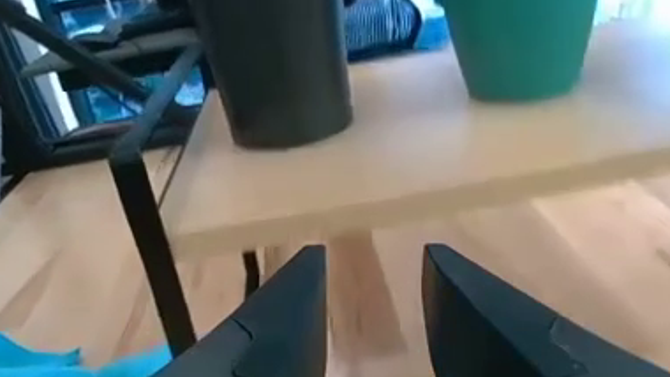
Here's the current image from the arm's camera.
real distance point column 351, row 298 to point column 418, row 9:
324.3 cm.
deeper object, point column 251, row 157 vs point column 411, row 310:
Point column 411, row 310.
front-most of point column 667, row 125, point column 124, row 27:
Point column 667, row 125.
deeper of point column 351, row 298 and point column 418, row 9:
Point column 418, row 9.
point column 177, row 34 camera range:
121.4 cm.
